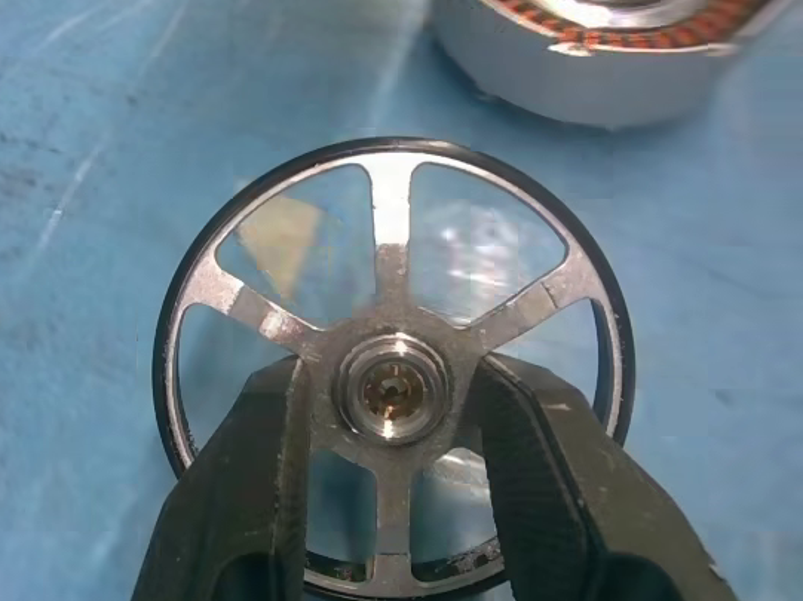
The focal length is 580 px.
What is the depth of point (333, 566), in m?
0.102
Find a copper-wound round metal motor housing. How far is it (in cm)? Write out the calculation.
Location: (603, 43)
Edges: (443, 45), (742, 45)
Apparent size = 742 - 443 = 299 px
True size ≈ 7.1 cm
Distance from the camera = focal length · true size / apparent size = 580 · 7.1 / 299 = 13.8 cm
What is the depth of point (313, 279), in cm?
14.5
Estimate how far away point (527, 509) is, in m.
0.071
